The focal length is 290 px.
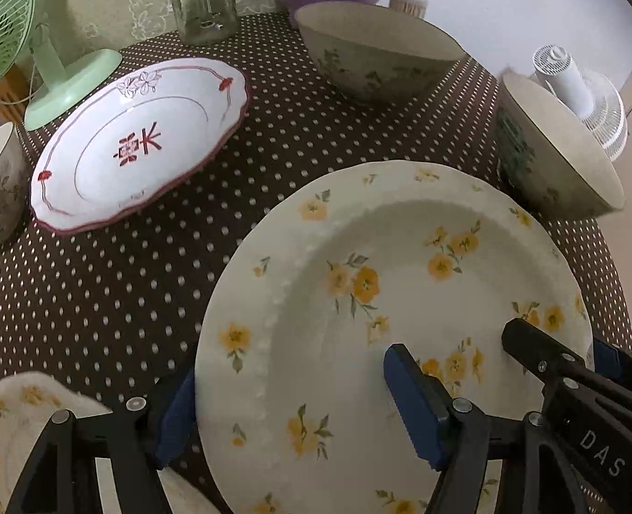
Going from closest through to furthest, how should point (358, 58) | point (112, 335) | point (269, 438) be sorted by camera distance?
point (269, 438) < point (112, 335) < point (358, 58)

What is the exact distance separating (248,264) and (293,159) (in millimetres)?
92

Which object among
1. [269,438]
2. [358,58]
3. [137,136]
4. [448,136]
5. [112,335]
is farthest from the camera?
[448,136]

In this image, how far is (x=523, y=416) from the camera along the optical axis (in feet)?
0.346

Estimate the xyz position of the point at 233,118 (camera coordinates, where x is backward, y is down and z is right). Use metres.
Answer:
(-0.141, -0.078, -0.045)

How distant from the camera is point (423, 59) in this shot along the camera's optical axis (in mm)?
130

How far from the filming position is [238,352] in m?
0.091

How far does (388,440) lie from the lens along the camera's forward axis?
10.4 centimetres

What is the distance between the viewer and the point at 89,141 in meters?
0.164

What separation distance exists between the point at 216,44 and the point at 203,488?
40.3 cm

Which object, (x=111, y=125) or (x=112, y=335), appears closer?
(x=112, y=335)

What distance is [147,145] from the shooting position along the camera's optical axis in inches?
6.54

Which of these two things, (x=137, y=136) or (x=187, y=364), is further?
(x=137, y=136)

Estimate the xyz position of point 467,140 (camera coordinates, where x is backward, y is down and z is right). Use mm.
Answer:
(-198, -97, 126)

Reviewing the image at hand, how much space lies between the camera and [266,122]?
18.6 cm

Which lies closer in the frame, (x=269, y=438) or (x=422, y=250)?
(x=269, y=438)

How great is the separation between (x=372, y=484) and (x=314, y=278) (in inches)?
3.78

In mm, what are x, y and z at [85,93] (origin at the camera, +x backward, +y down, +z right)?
(-214, -204, -271)

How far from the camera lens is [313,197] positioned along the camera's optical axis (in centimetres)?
12.0

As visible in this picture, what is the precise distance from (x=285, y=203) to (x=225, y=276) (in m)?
0.040

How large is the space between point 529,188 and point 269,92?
205 millimetres

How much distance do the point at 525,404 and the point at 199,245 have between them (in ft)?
0.649

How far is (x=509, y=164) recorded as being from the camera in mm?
149
